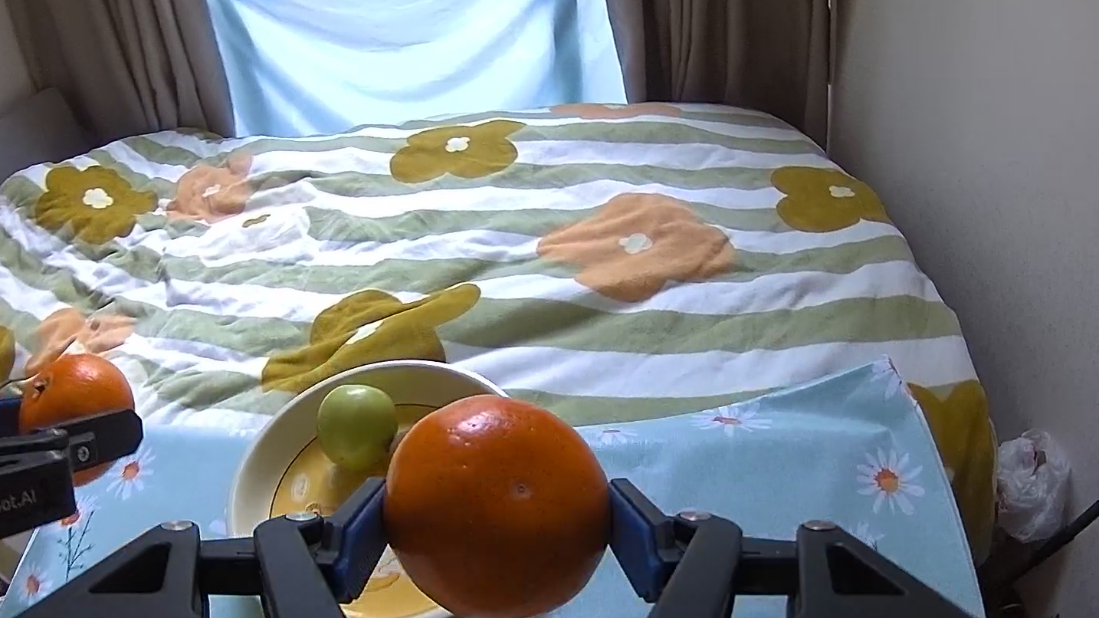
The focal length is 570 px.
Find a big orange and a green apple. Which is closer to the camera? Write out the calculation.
Big orange: at (496, 496), depth: about 11.5 cm
Green apple: at (355, 419), depth: about 35.6 cm
Depths: 11.5 < 35.6
Answer: big orange
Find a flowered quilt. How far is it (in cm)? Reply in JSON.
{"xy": [641, 261], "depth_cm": 79.6}
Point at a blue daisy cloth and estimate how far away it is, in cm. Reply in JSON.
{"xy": [841, 448], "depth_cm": 34.1}
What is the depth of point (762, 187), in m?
0.923
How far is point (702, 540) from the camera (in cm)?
8.7
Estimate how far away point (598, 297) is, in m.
0.747
